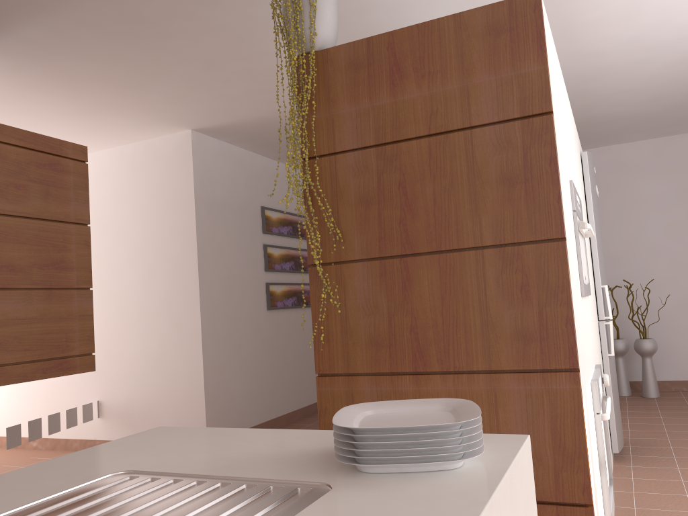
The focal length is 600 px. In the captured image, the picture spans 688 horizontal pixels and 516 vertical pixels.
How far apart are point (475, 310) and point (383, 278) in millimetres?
337

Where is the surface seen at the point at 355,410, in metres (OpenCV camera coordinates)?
(0.02, 0.26, 1.00)

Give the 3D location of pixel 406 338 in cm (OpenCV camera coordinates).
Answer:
(21, 27, 203)

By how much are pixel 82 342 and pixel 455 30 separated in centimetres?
234

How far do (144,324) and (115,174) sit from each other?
1.27m

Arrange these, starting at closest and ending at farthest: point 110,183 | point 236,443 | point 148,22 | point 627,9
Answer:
1. point 236,443
2. point 148,22
3. point 627,9
4. point 110,183

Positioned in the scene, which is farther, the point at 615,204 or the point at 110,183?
the point at 615,204

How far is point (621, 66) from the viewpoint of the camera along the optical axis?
13.0 ft

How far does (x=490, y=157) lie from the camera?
1.94 metres

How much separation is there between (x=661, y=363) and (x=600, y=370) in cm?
374

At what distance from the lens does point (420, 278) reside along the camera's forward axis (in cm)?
202

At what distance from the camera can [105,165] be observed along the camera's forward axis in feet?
16.4

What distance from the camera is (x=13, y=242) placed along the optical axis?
9.06 ft

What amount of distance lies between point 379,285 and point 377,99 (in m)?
0.66

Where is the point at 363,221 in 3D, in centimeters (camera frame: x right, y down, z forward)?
(7, -13, 212)

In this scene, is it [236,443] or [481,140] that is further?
[481,140]

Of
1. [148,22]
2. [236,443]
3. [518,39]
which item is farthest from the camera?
[148,22]

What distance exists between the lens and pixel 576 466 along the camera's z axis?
1.79 metres

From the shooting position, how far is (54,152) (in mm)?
3017

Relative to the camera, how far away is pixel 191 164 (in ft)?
15.1

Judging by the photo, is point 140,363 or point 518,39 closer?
point 518,39

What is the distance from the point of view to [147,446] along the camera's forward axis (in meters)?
1.16

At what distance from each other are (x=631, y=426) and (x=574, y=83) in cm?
255
